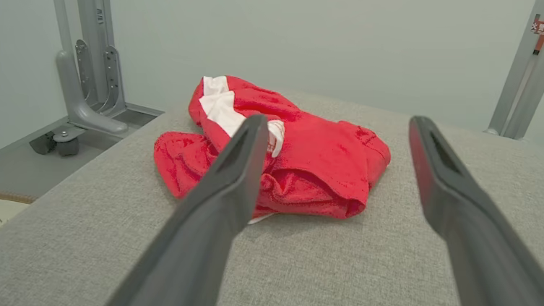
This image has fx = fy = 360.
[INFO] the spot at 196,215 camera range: 77 millimeters
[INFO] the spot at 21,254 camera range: 293 millimeters
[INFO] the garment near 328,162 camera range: 302 millimeters
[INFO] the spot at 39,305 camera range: 257 millimeters
